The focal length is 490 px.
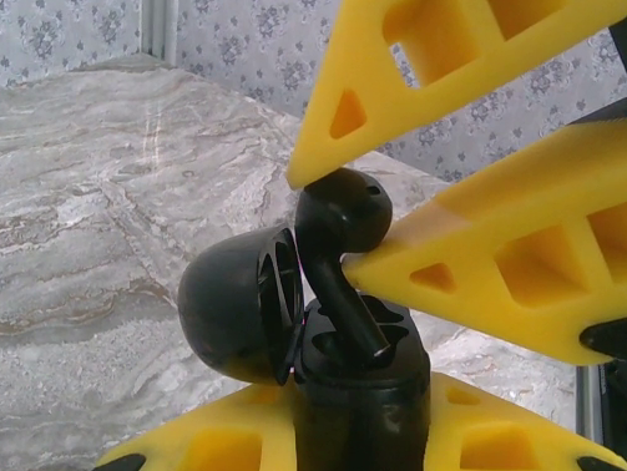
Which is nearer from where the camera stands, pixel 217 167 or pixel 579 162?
pixel 579 162

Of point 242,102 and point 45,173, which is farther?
point 242,102

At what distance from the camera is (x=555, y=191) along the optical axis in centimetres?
6.0

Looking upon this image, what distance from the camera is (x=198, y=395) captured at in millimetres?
341

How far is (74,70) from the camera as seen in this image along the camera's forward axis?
68.3 cm

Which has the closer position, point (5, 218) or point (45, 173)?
point (5, 218)

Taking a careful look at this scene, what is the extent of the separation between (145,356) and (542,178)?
0.339m

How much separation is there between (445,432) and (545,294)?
0.024 meters

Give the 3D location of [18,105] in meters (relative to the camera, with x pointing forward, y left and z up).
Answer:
(0.582, 0.340, 0.150)

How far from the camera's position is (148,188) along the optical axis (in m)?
0.511

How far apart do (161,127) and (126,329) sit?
31.9 cm

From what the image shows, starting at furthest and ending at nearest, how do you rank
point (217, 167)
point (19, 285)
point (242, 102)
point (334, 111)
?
point (242, 102)
point (217, 167)
point (19, 285)
point (334, 111)

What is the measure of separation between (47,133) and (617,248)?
59.6cm

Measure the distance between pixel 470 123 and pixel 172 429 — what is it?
685mm

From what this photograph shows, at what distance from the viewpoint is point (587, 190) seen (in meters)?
0.058

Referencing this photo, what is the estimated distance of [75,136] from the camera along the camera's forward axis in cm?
55.6

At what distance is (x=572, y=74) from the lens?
23.37 inches

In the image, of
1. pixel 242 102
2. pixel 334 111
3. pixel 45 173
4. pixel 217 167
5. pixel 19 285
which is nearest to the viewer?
pixel 334 111

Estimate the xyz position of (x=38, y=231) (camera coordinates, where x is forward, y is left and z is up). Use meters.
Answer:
(0.431, 0.233, 0.004)

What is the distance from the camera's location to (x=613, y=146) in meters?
0.067

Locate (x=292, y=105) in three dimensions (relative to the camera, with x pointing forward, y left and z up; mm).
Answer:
(794, 34, 211)

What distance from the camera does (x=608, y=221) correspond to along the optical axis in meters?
0.066

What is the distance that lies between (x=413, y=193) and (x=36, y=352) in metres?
0.437
